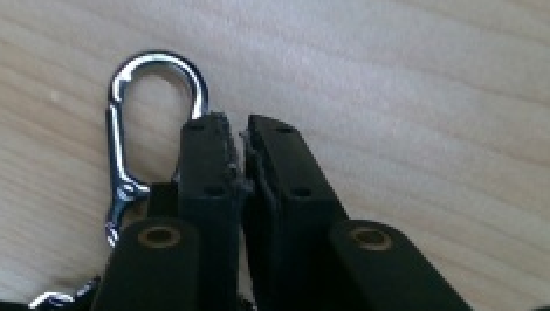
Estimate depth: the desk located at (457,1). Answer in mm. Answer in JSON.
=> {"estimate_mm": 137}
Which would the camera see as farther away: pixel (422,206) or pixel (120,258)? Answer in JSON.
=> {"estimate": "pixel (422,206)"}
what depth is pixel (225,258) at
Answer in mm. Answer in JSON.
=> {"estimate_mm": 78}
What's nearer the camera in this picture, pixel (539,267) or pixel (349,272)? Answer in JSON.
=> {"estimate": "pixel (349,272)"}
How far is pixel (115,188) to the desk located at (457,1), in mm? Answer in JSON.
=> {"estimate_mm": 97}
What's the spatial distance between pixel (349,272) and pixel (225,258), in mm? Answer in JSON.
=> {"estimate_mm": 20}
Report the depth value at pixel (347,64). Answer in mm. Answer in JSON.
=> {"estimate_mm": 127}
